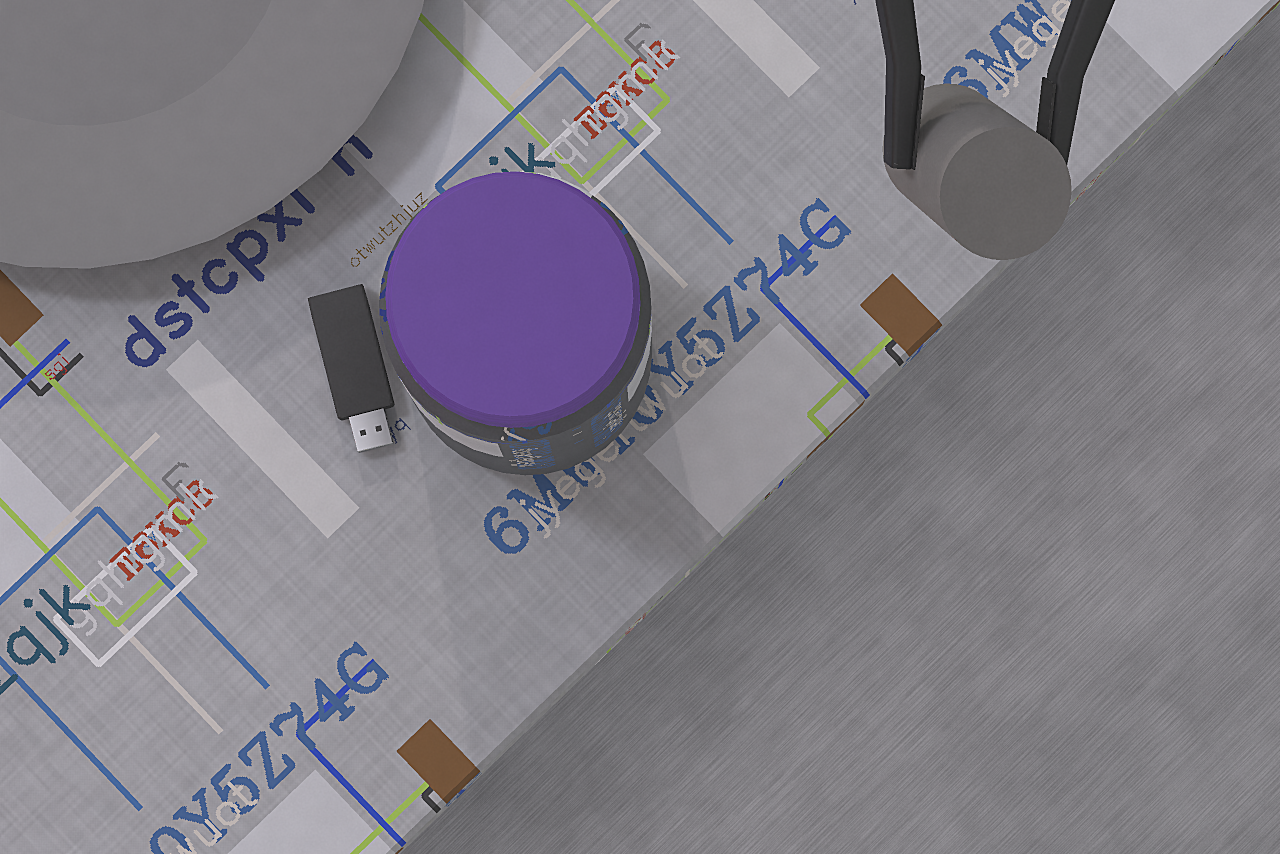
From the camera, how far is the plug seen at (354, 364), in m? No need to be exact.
about 1.2 m
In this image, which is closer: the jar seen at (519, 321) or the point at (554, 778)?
the jar seen at (519, 321)
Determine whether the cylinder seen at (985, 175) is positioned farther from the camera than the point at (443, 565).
nope
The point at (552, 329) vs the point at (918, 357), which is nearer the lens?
the point at (552, 329)
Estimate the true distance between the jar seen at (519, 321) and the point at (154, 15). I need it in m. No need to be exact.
about 0.2 m
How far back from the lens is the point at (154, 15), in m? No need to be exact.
about 1.2 m
